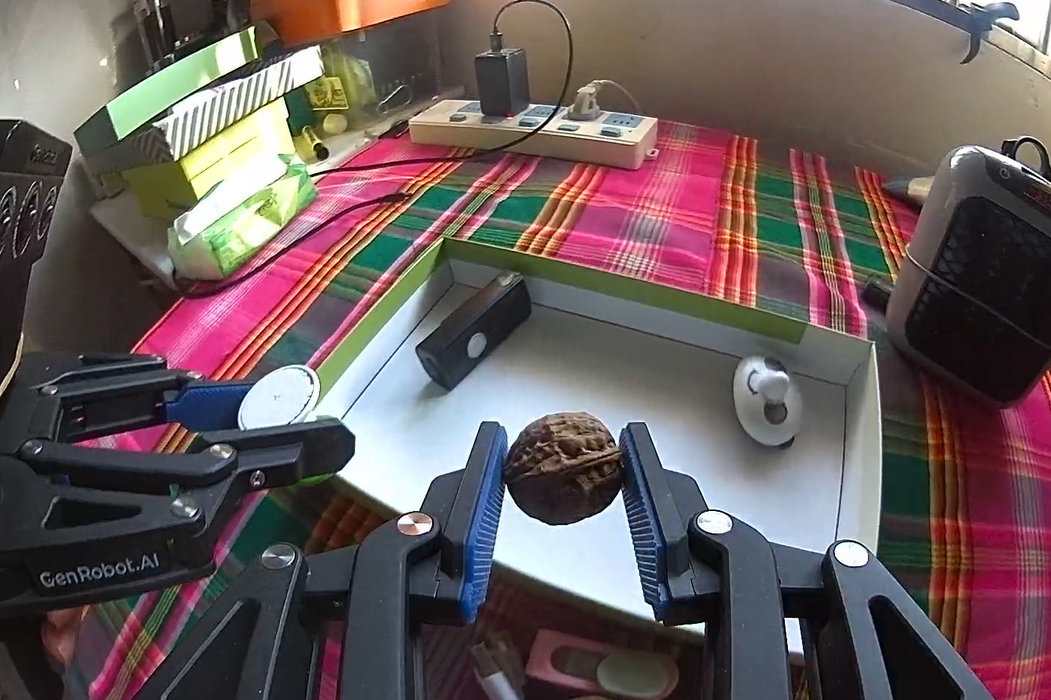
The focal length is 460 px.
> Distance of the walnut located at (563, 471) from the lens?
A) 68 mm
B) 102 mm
B) 102 mm
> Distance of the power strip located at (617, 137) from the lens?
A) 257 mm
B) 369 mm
B) 369 mm
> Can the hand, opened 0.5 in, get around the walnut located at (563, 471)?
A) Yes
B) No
B) No
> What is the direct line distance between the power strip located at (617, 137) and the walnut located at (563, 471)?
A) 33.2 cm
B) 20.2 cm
A) 33.2 cm
